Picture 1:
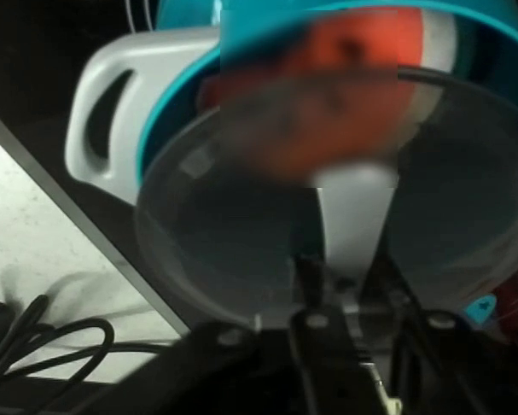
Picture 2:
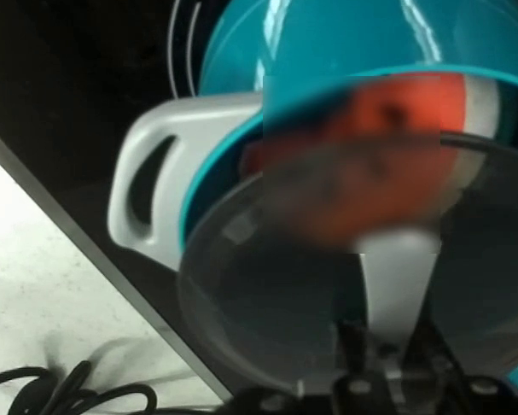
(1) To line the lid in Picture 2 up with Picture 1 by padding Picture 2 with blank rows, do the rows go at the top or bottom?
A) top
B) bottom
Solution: B)
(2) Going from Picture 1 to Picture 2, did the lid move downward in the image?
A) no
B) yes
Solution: B)
